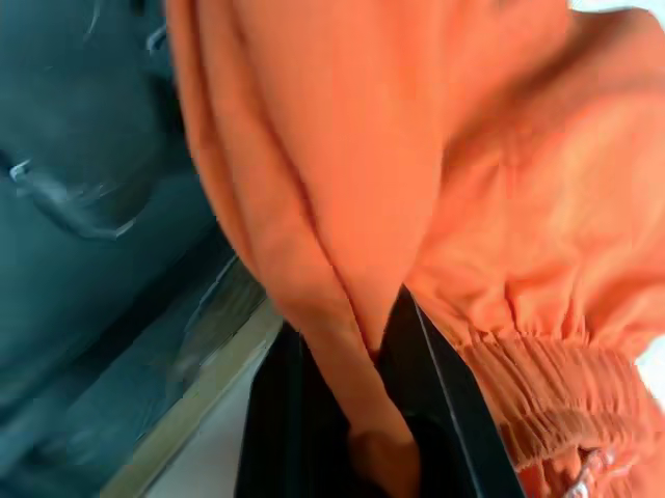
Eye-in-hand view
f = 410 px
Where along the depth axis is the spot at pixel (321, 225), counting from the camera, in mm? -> 62 mm
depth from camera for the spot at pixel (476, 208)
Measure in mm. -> 100 mm
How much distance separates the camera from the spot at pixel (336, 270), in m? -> 0.063 m
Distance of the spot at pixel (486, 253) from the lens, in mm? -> 102 mm
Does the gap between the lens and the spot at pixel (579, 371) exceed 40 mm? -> yes
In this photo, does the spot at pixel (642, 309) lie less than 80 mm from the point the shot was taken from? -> no
